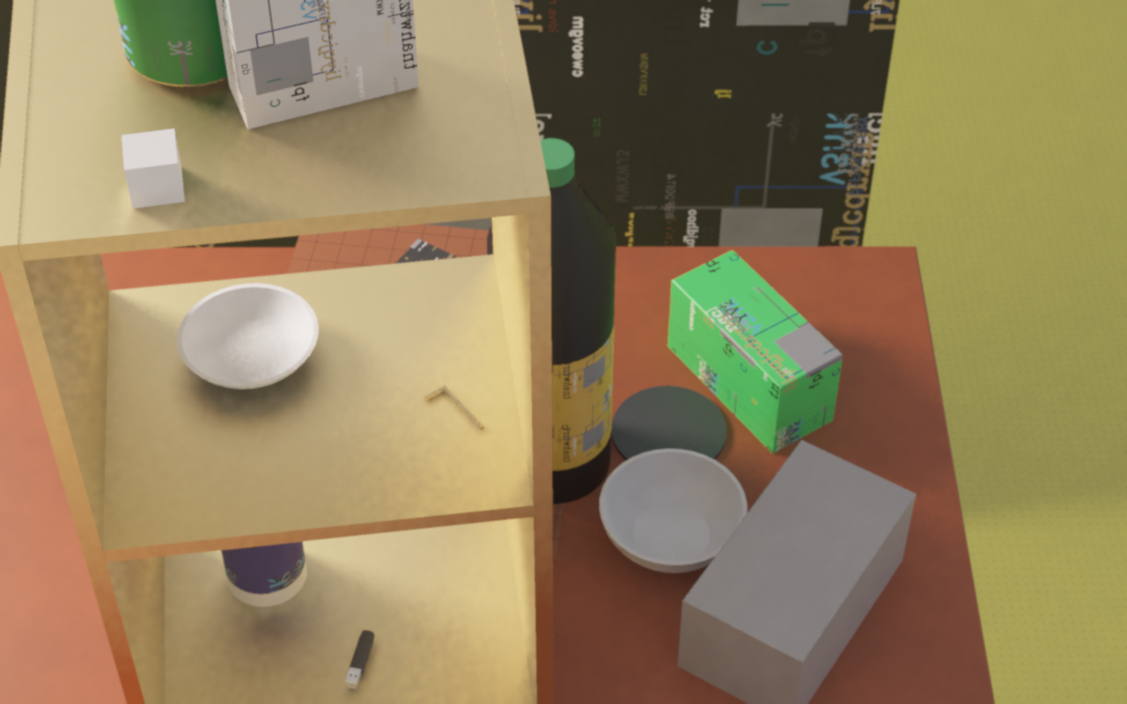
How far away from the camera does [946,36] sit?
10.054ft

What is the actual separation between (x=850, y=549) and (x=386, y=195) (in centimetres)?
52.0

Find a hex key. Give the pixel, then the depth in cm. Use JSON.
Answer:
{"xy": [456, 402], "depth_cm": 123.3}

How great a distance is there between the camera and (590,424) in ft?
4.778

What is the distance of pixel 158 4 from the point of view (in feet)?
3.326

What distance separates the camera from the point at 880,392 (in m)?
1.585

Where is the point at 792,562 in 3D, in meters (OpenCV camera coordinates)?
(0.156, 0.144, 1.374)

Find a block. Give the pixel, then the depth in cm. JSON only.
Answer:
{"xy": [152, 168], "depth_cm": 97.9}

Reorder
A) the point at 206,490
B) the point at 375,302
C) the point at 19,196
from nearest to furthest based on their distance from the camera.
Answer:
the point at 19,196 → the point at 206,490 → the point at 375,302

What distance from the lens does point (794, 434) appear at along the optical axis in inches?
60.77

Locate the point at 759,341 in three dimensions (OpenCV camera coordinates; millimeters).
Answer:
(147, -8, 1518)

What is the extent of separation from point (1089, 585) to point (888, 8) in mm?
854

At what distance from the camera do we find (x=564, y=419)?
4.720 ft

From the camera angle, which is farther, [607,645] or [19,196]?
[607,645]

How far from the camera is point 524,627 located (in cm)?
139.4

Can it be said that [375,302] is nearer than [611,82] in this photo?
Yes

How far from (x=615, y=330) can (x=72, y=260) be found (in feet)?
1.894

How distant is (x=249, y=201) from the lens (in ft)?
3.278

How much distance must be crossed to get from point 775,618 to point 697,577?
5.09 inches
